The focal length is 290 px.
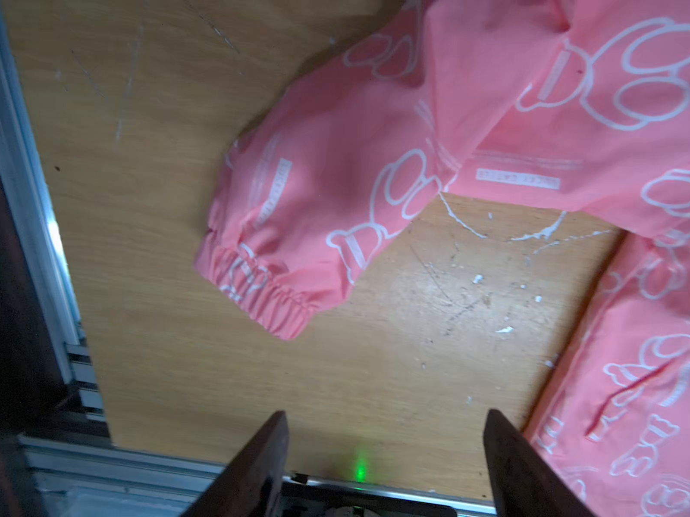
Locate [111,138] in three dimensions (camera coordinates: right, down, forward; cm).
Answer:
(-13.6, -6.6, 18.6)

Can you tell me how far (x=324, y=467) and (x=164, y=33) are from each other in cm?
34.3

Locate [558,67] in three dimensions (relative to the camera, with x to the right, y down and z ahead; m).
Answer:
(0.098, -0.083, 0.123)

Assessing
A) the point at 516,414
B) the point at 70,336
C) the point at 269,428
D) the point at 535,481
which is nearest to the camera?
the point at 535,481

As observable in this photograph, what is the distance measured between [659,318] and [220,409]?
0.338 m

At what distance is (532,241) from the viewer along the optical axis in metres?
0.181

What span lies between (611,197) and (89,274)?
13.23 inches

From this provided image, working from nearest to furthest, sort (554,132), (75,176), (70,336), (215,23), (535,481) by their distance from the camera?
(535,481)
(554,132)
(215,23)
(75,176)
(70,336)

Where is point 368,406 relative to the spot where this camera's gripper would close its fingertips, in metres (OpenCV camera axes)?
(0.012, 0.073, 0.163)

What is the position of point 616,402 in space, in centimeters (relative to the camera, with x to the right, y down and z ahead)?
(21.7, 10.8, 21.0)

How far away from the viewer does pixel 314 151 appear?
0.497ft

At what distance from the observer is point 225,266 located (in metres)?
0.174

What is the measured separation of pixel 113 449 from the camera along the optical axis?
0.306 metres

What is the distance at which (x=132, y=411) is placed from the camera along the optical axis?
284mm

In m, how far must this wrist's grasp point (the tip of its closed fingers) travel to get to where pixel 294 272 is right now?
0.089

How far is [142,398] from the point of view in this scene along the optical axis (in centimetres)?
27.7

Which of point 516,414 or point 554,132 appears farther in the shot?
point 516,414

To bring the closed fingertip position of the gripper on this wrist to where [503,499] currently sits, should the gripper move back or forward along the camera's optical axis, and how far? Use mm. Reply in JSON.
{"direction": "back", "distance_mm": 20}

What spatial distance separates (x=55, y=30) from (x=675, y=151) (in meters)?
0.322

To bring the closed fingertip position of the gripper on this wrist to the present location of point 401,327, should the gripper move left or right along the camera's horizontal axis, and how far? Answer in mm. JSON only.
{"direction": "right", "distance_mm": 35}

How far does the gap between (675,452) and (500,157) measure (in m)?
0.303

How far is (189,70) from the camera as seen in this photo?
168 mm

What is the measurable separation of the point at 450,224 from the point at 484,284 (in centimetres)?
5.0

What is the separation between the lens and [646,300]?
15.7 cm

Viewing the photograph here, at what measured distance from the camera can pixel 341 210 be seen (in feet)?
0.493

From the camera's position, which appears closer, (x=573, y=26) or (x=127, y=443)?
(x=573, y=26)
